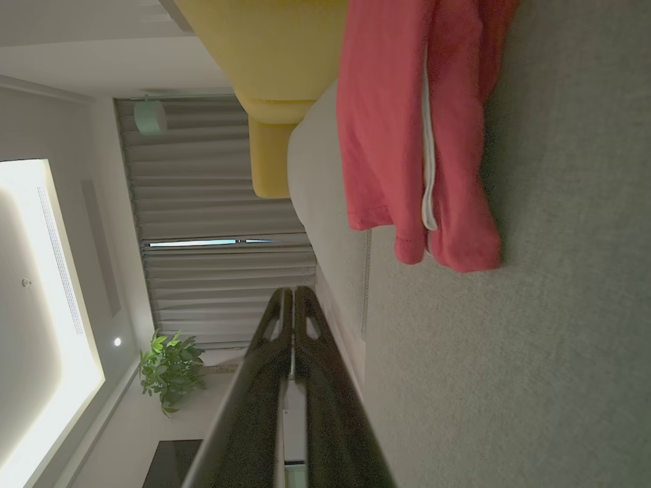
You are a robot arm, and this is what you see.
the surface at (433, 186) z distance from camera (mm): 184
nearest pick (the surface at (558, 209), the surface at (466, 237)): surface at (558, 209)
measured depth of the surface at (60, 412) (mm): 2593
